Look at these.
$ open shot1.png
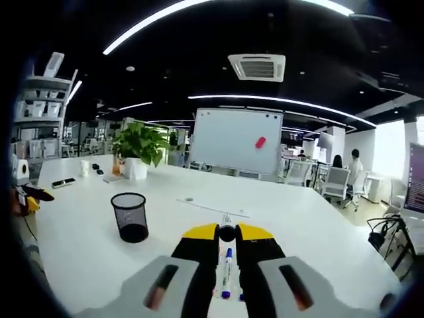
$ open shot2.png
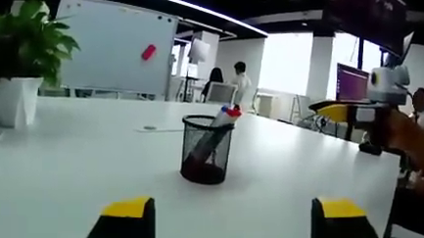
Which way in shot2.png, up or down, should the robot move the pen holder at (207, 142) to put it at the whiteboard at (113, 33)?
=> Up
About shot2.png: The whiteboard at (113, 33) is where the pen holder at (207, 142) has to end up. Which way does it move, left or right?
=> Left
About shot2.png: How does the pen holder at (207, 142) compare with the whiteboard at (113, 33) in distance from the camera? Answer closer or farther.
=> Closer
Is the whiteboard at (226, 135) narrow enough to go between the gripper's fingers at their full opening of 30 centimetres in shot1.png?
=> No
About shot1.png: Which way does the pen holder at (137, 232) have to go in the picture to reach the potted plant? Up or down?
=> Up
